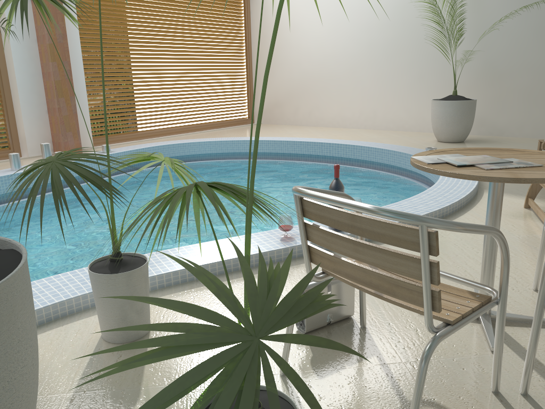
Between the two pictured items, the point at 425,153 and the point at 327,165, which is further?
the point at 327,165

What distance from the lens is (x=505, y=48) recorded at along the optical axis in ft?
24.6

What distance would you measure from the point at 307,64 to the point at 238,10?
2.17 meters

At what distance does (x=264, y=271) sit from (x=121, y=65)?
8.44 metres

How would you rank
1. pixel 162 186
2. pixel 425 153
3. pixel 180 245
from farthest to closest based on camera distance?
pixel 162 186 > pixel 180 245 > pixel 425 153

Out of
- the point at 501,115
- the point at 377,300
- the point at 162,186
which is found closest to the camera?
the point at 377,300

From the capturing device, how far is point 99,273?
1.94 meters

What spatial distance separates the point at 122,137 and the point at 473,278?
709 centimetres

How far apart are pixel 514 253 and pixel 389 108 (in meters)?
6.45

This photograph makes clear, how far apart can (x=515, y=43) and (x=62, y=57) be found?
6873 mm

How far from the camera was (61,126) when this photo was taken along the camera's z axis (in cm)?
691

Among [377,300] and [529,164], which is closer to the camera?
[529,164]

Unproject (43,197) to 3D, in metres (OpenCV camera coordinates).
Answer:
(-0.74, -0.02, 1.53)

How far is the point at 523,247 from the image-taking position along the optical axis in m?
2.95

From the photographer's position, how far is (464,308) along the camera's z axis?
1467mm

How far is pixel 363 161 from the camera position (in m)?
6.90

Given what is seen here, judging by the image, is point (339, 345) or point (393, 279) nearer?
point (339, 345)

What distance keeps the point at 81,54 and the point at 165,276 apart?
599cm

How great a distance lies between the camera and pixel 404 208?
3581mm

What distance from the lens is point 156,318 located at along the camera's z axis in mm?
2207

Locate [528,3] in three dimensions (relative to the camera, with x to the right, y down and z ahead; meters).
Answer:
(3.89, -3.05, 7.18)

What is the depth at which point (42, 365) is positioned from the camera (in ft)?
6.11

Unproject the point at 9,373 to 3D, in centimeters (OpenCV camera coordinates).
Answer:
(-62, 40, 111)
